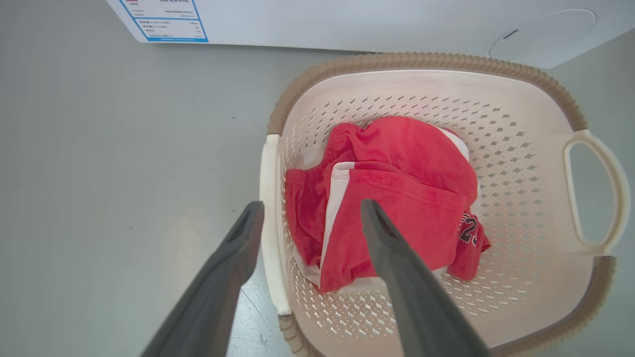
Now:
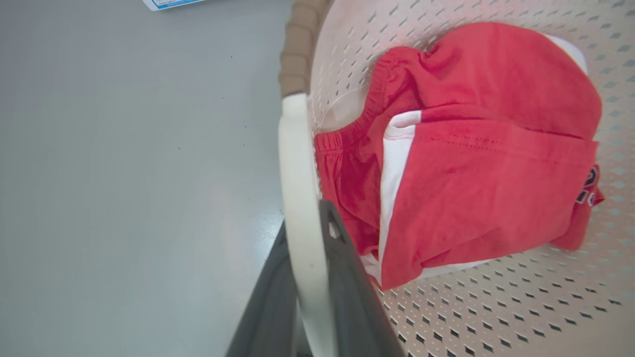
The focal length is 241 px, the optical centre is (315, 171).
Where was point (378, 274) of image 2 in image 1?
[318, 279]
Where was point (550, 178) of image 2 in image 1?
[435, 216]
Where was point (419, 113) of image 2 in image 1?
[353, 163]
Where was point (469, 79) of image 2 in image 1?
[385, 147]
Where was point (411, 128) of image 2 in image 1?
[346, 171]
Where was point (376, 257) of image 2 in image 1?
[318, 266]
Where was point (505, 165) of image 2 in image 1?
[402, 202]
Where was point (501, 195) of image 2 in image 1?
[400, 222]
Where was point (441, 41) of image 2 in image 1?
[372, 123]
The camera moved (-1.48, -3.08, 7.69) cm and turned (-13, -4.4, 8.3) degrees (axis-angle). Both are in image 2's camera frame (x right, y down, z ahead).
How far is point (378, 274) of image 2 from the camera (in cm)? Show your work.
In image 1: (318, 279)
Lens distortion: small
Corrected for the turn = (318, 279) rotated by (13, 4.4, -8.3) degrees = (347, 216)
Disparity in y = 216 - 274 = -58 px
Pixels from centre = 216 - 171 = 45 px
Depth = (focal length * move down - pixels from centre * move ahead) / disparity = (241 * (-3.08) - 45 * 7.69) / (-58) = (-742.28 - 346.05) / (-58) = -1088.33 / (-58) = 18.8 cm
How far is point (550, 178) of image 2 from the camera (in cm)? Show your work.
In image 1: (435, 216)
Lens distortion: too large to triangulate
Depth ≈ 14.8 cm
